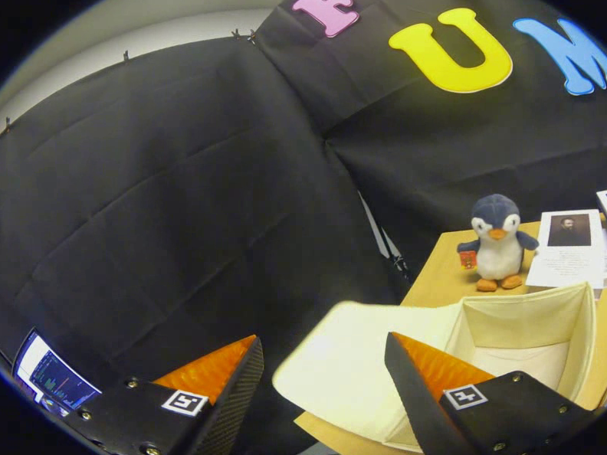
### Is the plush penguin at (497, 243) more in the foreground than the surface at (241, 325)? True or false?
true

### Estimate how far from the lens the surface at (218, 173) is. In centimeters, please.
73.6 centimeters

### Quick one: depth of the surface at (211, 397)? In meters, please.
0.072 meters

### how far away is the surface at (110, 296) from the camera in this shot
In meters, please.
0.511 meters

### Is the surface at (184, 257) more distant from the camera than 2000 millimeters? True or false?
false

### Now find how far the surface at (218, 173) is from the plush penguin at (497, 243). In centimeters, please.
77.1 centimeters

